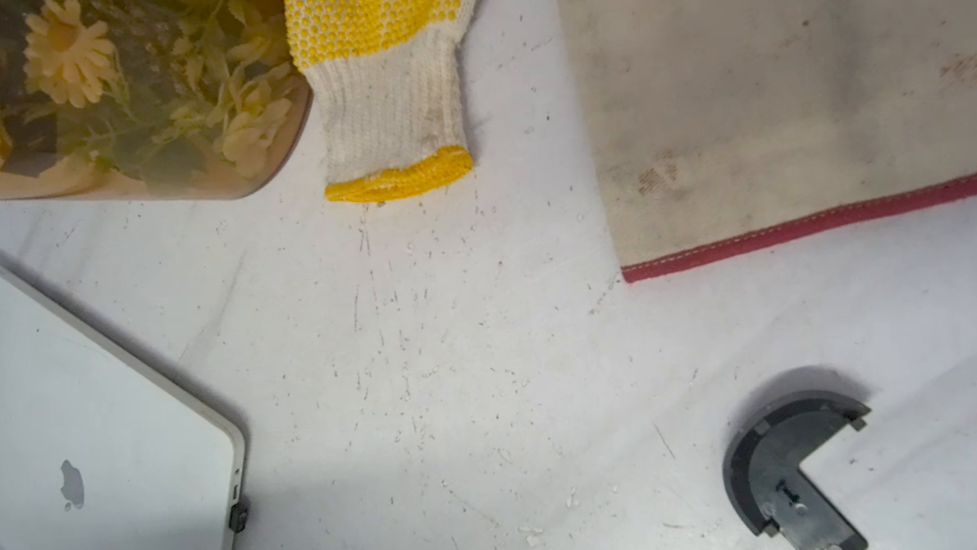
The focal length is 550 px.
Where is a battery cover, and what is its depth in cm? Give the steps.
Pixel: (795, 480)
Endpoints: (795, 396), (795, 549)
Size in pixels = 549 − 396 = 153 px
Actual size ≈ 5.1 cm
Distance from the camera = focal length × actual size / size in pixels = 550 × 5.1 / 153 = 18.3 cm
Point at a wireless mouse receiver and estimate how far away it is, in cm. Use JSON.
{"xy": [237, 514], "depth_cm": 31.5}
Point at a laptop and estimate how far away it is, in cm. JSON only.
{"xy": [89, 436], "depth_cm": 37.3}
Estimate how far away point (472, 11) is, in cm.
21.8
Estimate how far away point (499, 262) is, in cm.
23.4
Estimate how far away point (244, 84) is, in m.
0.24
